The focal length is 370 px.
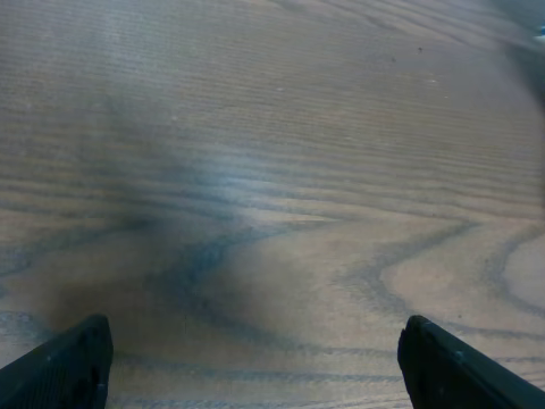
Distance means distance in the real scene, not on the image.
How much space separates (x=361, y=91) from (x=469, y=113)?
0.340ft

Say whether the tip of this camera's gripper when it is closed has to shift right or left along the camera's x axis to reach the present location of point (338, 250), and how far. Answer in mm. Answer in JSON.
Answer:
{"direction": "right", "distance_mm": 45}

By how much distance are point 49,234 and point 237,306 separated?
9.9cm

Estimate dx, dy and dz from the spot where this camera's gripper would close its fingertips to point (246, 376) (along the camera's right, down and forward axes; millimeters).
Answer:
(-7, 50, 83)

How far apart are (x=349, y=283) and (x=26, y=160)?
0.187 metres

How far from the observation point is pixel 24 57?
0.202 metres

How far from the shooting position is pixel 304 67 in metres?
0.273

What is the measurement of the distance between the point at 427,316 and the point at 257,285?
0.354 feet

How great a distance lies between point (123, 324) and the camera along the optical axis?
169 millimetres

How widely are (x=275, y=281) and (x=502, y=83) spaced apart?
0.300m

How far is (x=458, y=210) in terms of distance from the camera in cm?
26.8

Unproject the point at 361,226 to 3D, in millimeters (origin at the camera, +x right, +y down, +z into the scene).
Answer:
(56, 14, 235)

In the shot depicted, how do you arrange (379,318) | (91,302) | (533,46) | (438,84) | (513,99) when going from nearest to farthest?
(91,302), (379,318), (438,84), (513,99), (533,46)

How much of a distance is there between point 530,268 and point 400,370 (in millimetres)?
138

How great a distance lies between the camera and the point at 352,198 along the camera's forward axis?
24.1cm

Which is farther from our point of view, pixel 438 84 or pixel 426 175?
pixel 438 84

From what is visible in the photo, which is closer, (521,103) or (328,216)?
(328,216)

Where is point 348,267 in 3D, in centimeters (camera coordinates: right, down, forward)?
(4.4, 3.7, 22.0)

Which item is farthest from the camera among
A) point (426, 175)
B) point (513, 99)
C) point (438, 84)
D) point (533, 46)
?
point (533, 46)

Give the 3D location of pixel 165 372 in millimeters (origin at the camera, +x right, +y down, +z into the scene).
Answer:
(-50, 77, 167)

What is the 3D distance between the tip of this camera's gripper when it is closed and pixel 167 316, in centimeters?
9.5

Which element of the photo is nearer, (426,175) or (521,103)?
(426,175)

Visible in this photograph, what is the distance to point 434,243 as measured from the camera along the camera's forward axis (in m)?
0.249

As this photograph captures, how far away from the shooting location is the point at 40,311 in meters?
0.159

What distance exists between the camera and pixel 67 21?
221mm

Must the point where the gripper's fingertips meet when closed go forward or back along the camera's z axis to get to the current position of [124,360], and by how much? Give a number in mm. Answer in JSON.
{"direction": "forward", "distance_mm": 68}

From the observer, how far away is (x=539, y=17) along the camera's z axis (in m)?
0.427
